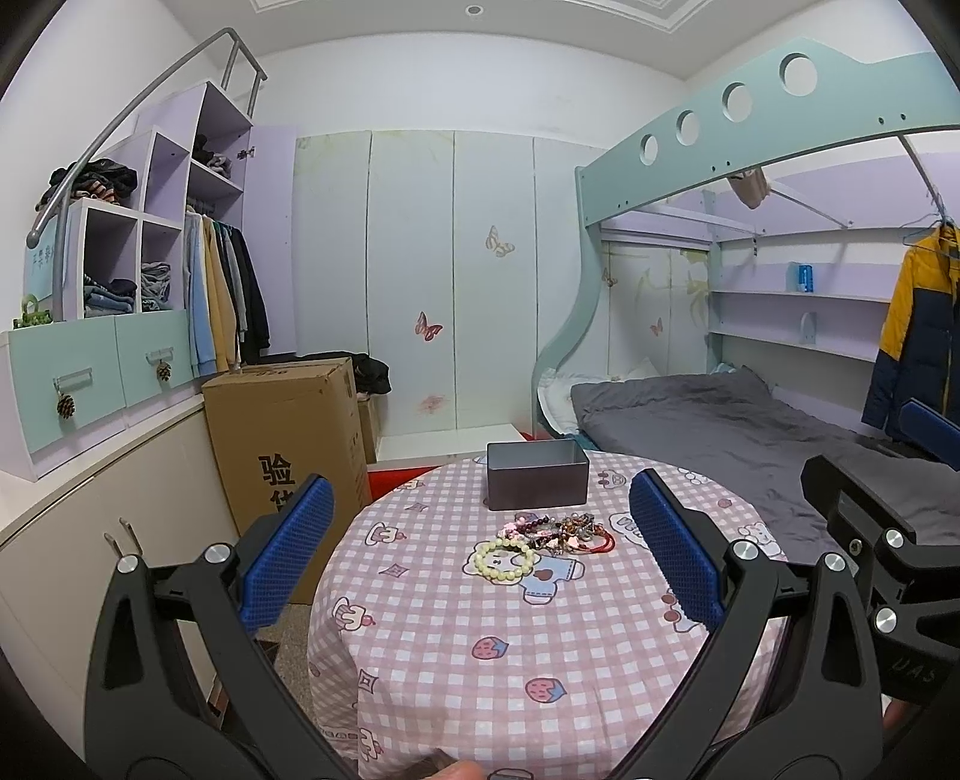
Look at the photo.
sensor-to-grey box at (536,474) distance (cm): 48.4
the grey box at (536,474)_width (cm): 14.2
